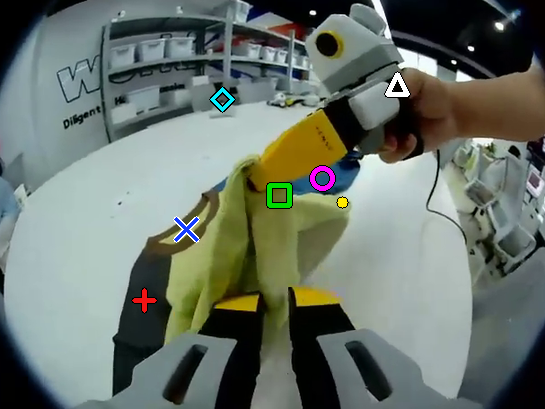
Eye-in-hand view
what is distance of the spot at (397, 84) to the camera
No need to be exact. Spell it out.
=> nine centimetres
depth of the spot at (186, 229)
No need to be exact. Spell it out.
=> twenty-three centimetres
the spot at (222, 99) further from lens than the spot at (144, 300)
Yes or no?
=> yes
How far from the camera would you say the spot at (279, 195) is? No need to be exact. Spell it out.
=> twelve centimetres
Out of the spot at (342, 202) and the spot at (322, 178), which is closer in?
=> the spot at (342, 202)
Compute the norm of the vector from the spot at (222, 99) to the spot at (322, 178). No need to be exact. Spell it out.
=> two hundred twenty-six centimetres
